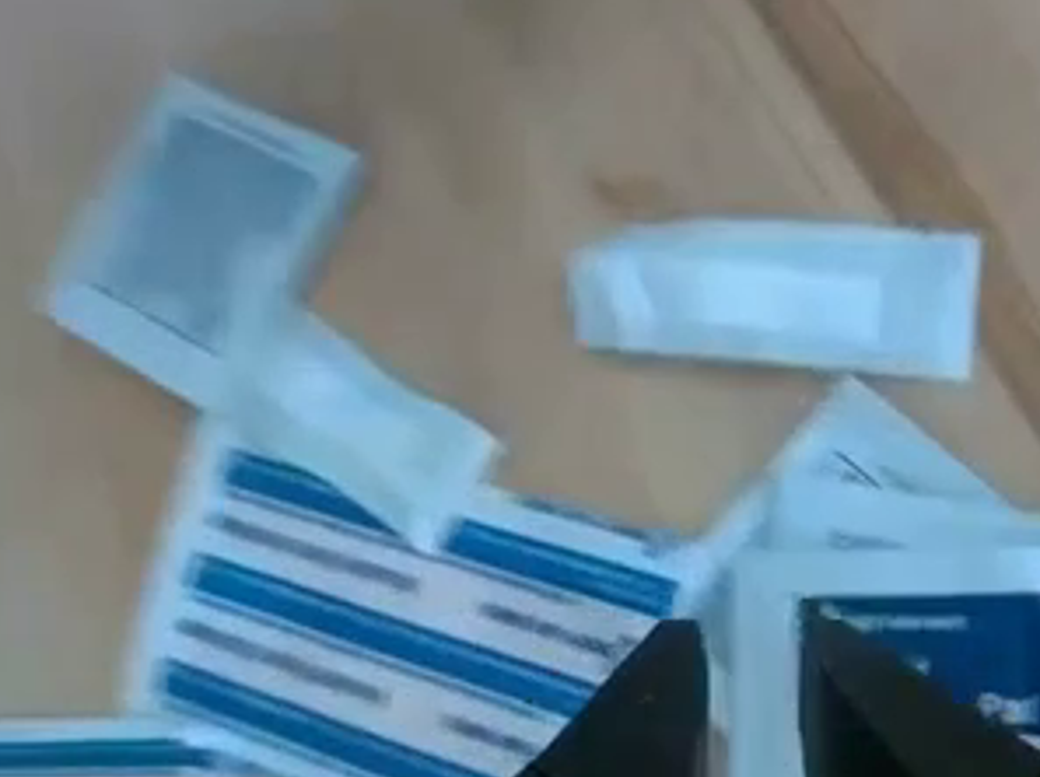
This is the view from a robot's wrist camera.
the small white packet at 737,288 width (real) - 22 mm
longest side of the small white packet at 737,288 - 63 mm
